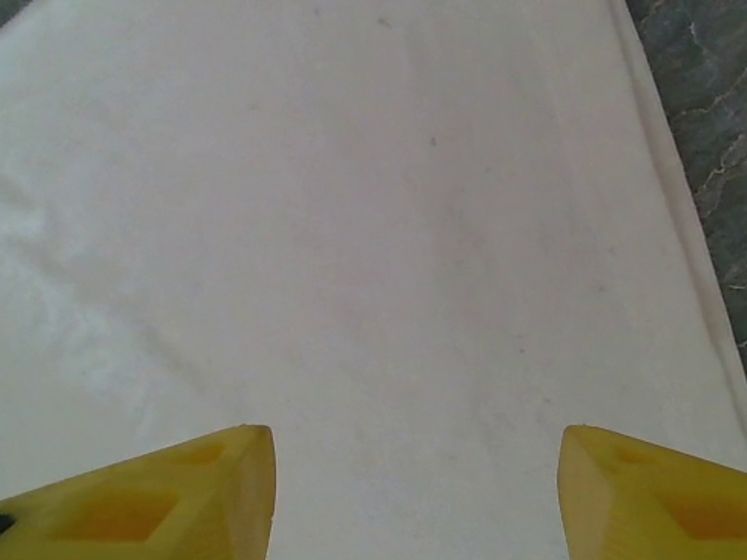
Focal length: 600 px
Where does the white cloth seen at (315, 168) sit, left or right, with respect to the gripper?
left

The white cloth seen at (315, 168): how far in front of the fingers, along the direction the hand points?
10.4cm

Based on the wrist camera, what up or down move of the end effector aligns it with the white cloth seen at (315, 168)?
up 0.9cm

